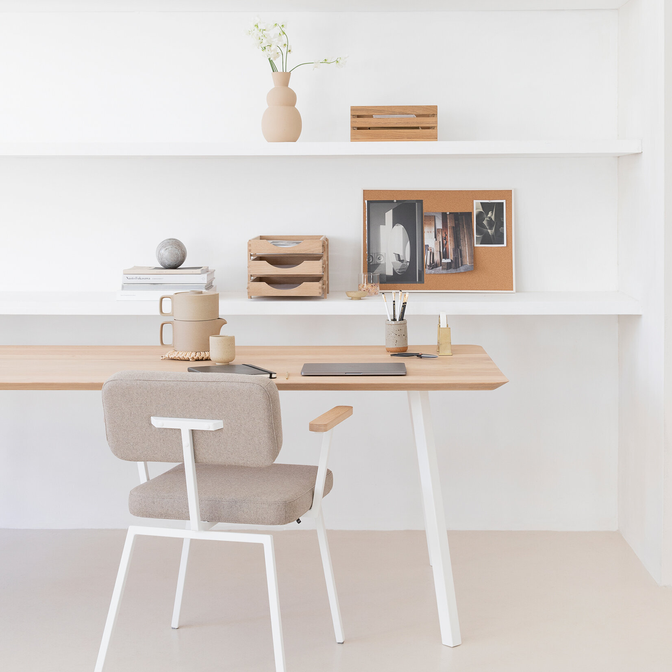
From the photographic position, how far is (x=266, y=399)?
1.63 metres

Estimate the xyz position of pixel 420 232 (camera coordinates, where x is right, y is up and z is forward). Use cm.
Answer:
(33, 41, 284)

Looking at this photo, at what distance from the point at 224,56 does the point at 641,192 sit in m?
1.64

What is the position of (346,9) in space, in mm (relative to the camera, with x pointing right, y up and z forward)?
(39, 1249, 2762)

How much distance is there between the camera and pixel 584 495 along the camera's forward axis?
116 inches

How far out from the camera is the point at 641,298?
258 centimetres

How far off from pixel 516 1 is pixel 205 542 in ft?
7.78

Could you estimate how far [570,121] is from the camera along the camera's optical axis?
2.79m

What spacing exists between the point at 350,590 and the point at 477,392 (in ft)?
3.23

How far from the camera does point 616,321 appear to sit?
289 centimetres

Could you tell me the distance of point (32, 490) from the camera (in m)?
3.02

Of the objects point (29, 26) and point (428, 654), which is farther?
point (29, 26)

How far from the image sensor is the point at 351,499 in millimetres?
2994

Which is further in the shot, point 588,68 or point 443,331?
point 588,68

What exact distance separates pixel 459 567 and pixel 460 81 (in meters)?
1.84

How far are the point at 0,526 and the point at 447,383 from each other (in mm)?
2119

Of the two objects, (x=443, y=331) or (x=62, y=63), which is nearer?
(x=443, y=331)

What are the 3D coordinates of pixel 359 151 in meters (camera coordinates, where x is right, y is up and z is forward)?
(0.08, 0.65, 2.52)

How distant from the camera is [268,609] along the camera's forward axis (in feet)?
7.59

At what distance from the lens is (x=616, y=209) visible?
2837 mm

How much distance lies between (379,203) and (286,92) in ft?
1.81
